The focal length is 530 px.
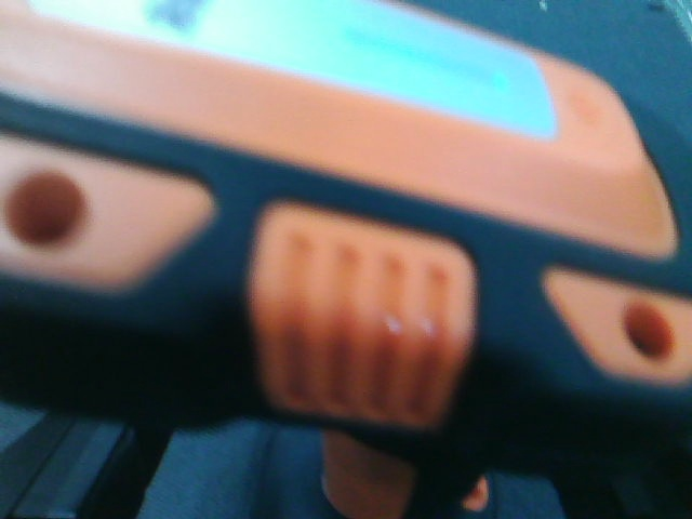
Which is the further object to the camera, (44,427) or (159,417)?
(44,427)

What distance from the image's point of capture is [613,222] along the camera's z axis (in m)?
0.053

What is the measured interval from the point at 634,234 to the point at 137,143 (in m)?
0.047

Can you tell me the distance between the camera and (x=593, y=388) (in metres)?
0.045

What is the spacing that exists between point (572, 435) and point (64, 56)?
5.4 centimetres

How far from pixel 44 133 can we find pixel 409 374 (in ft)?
0.114

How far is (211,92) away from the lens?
0.046 metres

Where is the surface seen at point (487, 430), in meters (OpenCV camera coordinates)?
(0.013, 0.017, 0.049)

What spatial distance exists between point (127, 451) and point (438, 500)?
4.3 centimetres

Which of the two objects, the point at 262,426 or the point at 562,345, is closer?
the point at 562,345

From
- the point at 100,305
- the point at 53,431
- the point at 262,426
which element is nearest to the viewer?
the point at 100,305

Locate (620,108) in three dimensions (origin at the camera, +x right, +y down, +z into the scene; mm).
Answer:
(34, -16, 66)

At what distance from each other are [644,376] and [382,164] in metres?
0.029

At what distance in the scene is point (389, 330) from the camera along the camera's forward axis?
4.4 cm

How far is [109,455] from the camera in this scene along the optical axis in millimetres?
69

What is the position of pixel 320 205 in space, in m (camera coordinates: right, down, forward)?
(-0.002, -0.003, 0.045)

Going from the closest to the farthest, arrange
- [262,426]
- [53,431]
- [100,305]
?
[100,305] < [53,431] < [262,426]

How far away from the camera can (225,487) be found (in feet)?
0.469

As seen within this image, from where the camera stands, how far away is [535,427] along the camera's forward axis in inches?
1.86

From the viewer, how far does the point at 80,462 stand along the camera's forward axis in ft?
0.217

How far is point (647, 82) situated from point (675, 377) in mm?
378

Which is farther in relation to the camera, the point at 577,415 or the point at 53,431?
the point at 53,431

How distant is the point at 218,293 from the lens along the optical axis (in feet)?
0.138
